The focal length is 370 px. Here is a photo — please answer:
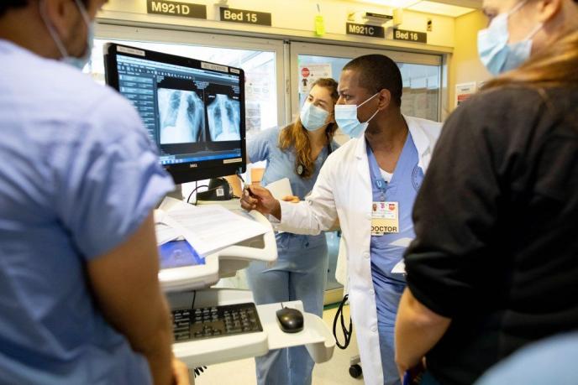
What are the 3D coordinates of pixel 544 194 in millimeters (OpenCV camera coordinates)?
(344, 2, 492)

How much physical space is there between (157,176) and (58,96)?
0.13 meters

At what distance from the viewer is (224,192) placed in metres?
1.49

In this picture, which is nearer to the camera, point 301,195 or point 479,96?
point 479,96

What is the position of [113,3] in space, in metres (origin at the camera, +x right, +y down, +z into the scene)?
(-0.99, -1.07, 2.07)

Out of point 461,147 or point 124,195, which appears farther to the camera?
point 461,147

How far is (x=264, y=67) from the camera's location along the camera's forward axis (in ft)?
8.99

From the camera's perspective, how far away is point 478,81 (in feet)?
10.7

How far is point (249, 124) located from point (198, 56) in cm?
58

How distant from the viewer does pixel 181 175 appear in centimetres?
115

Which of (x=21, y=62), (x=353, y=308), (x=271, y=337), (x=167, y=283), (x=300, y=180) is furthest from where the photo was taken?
(x=300, y=180)

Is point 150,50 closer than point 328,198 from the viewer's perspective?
Yes

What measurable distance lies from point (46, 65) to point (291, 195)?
131cm

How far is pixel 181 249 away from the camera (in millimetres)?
838

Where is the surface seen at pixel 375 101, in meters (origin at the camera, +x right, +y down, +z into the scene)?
(0.37, -0.38, 1.54)

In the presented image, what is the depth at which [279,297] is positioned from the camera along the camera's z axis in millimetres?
1809

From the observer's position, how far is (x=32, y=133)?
374 mm

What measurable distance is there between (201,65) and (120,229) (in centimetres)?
89

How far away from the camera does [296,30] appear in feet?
8.62

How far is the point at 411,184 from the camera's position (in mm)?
1389

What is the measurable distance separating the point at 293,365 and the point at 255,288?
1.46ft

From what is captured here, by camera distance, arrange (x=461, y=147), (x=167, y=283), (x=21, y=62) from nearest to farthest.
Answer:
1. (x=21, y=62)
2. (x=461, y=147)
3. (x=167, y=283)

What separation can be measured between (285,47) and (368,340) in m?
2.12
